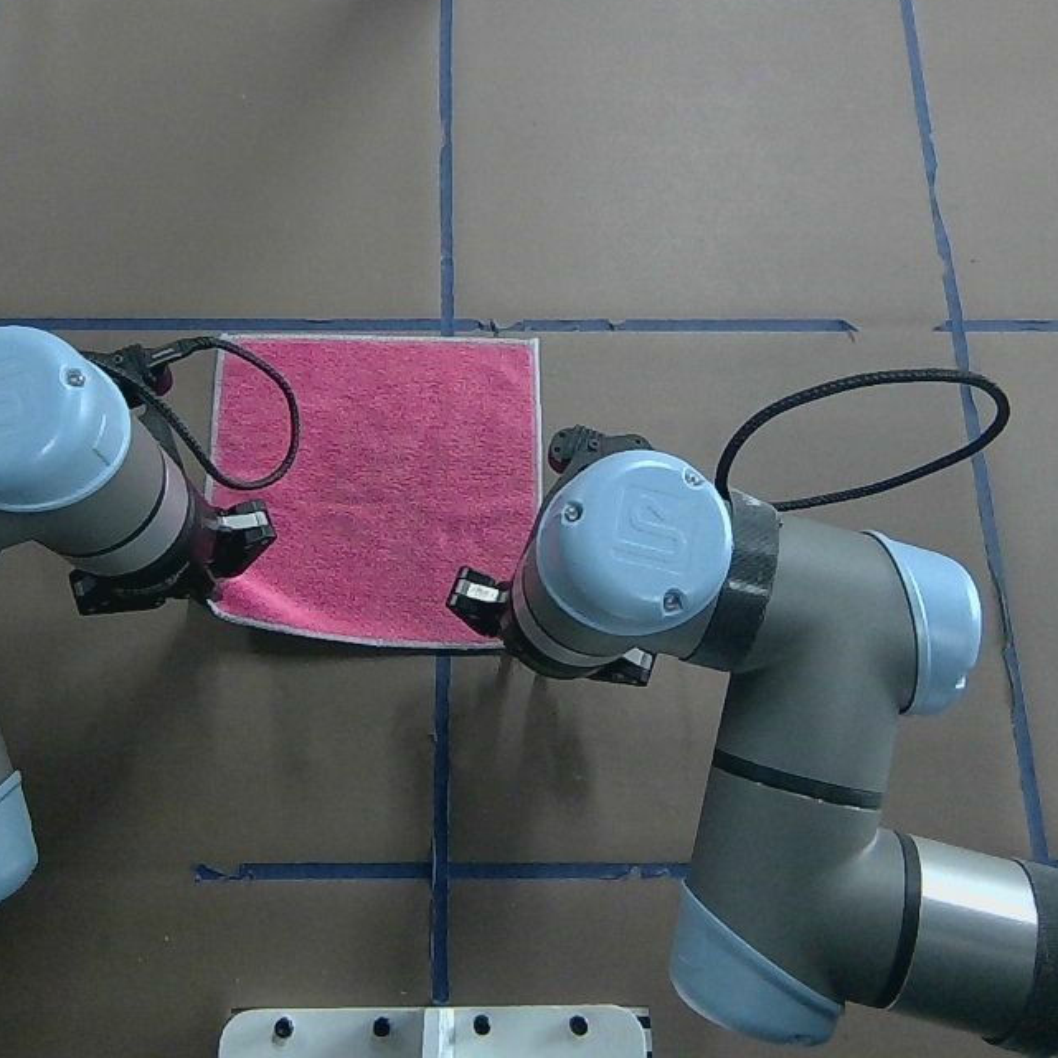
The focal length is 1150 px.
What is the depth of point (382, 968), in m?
0.736
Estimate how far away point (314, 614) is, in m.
0.805
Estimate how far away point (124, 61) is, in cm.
98.2
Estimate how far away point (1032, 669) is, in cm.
80.4
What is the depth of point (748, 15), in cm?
100.6
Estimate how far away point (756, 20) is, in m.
1.003
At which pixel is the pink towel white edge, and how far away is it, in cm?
(420, 461), 85.3 cm
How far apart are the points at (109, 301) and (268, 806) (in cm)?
40.7
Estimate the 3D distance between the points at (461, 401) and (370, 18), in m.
0.372
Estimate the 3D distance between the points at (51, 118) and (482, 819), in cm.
66.2
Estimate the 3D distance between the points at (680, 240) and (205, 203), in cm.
38.5
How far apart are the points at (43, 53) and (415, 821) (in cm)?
70.2
